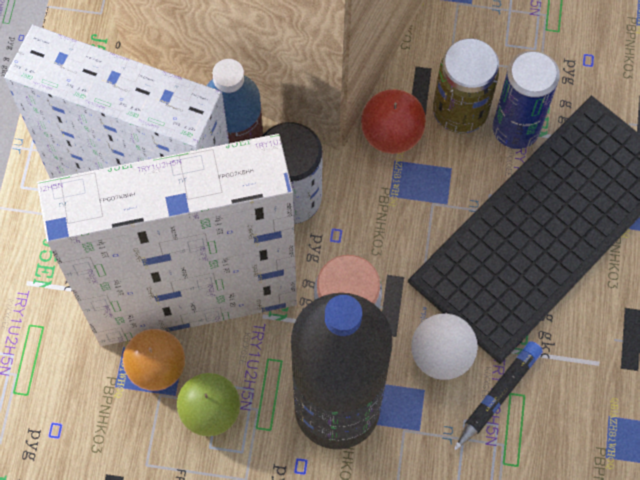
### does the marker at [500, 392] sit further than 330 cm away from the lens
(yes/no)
no

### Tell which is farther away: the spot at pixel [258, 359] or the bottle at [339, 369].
spot at pixel [258, 359]

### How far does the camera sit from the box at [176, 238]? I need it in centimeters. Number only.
118

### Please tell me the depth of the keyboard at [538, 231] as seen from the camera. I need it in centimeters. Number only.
144

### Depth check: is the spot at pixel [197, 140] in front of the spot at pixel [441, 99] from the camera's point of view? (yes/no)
yes

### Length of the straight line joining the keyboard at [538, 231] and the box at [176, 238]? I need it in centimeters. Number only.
44

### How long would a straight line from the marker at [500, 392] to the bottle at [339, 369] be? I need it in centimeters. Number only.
29

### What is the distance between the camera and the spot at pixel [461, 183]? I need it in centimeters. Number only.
148

